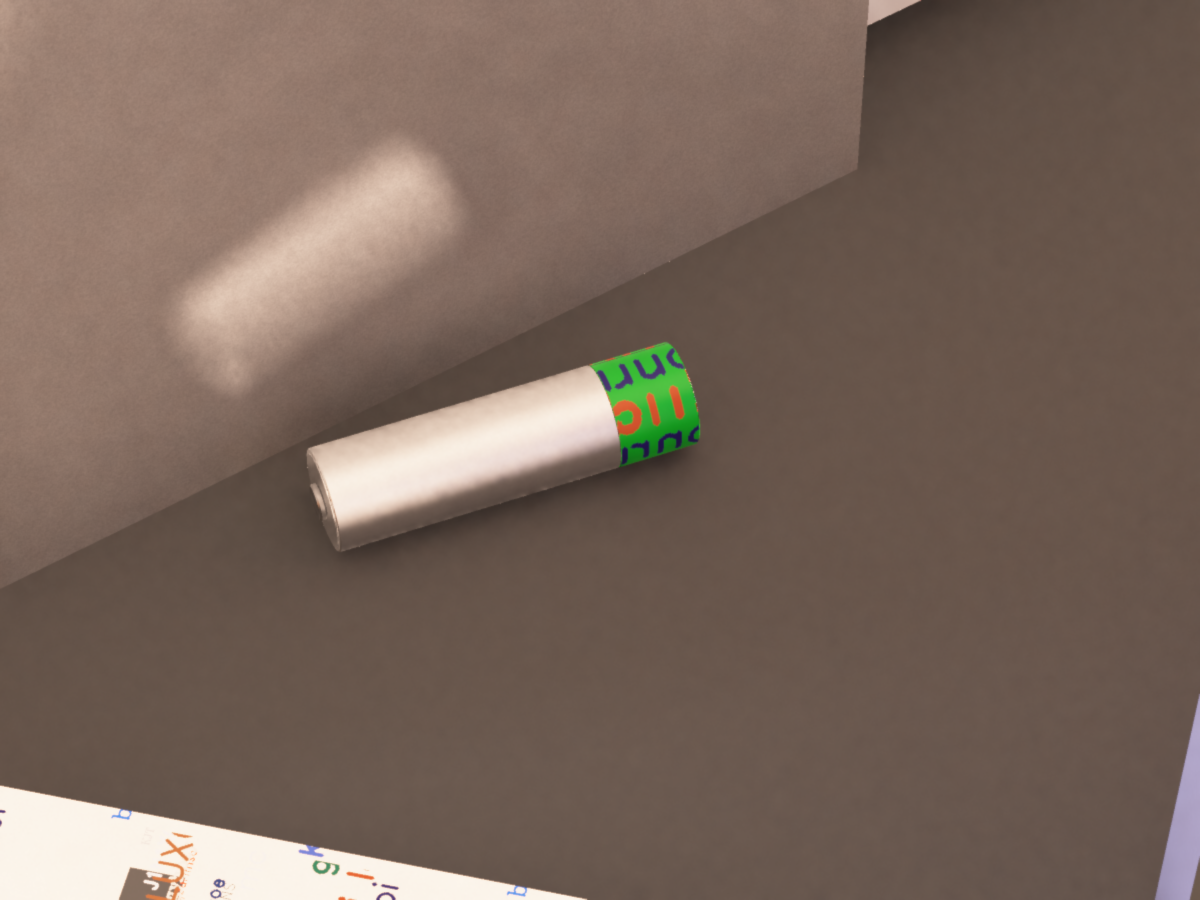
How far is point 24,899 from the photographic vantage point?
0.556 m

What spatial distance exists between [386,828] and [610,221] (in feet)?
0.393

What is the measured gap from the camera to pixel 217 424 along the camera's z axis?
0.613m

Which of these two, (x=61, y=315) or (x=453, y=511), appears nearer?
(x=61, y=315)

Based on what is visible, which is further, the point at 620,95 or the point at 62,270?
the point at 620,95

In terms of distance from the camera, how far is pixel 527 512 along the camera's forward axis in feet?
2.034

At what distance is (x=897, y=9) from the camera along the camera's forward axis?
67.5cm

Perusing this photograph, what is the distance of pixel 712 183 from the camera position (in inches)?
25.39

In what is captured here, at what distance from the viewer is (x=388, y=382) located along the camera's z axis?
63.2cm

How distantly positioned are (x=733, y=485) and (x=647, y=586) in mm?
26

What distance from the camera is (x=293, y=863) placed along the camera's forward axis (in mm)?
560

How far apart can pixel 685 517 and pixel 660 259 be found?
0.057 m

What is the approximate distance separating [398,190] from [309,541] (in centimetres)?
6.4

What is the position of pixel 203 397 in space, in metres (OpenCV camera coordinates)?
(-0.066, -0.009, 0.606)

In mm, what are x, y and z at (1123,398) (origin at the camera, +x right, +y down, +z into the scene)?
(91, -9, 634)

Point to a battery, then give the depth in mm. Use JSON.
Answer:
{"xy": [502, 446], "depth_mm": 608}

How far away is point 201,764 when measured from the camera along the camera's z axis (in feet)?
1.933

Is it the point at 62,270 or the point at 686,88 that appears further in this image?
the point at 686,88
